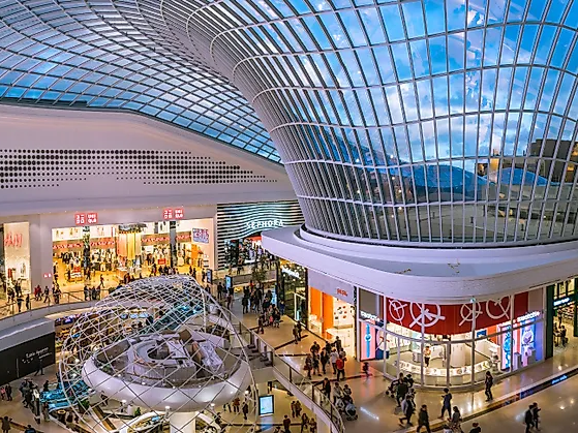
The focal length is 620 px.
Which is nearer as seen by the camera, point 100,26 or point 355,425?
point 355,425

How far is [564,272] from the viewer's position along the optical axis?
29.0 m

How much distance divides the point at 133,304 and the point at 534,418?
50.4 feet

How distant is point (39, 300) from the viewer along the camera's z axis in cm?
3676

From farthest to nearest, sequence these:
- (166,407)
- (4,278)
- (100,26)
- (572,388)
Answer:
(4,278), (100,26), (572,388), (166,407)

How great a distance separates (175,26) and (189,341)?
15.0m

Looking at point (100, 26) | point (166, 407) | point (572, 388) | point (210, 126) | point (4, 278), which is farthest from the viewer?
point (210, 126)

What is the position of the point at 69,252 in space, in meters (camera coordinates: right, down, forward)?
(-16.33, 2.71, 44.94)

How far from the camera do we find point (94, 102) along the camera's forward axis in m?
44.2

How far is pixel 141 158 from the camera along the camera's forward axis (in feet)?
150

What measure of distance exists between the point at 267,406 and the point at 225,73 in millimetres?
17076

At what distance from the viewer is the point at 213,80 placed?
43240mm

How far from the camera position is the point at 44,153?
40336 mm

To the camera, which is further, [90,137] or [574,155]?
[90,137]

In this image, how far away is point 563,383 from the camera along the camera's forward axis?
87.3 feet

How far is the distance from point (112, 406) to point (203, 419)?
20.2 ft

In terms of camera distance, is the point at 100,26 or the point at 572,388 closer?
the point at 572,388

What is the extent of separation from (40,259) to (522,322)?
29.0 metres

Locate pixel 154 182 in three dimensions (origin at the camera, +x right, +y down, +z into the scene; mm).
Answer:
(-10221, -2597, 46578)

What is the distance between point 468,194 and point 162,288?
14.2 m

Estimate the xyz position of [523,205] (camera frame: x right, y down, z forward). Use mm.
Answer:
(10507, -516, 29861)

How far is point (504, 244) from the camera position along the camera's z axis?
29.6 metres

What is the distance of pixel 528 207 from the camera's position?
30.0 metres
